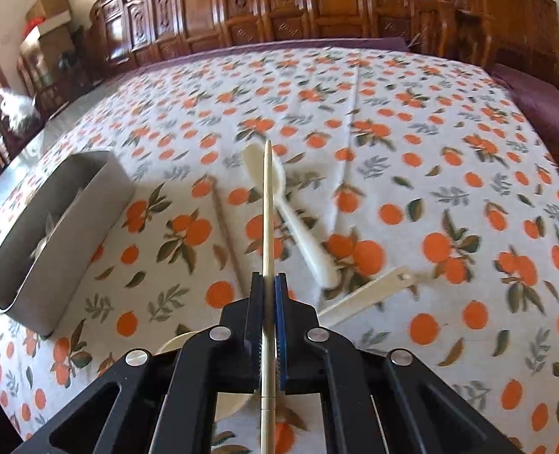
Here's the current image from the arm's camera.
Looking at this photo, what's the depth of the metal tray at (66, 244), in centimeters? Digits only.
18.2
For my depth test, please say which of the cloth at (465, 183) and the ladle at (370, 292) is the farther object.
cloth
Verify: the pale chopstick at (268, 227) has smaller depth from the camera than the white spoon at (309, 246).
yes
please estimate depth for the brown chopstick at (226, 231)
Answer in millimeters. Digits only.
212
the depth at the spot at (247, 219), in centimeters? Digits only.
21.7
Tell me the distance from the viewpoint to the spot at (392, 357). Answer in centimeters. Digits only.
6.9
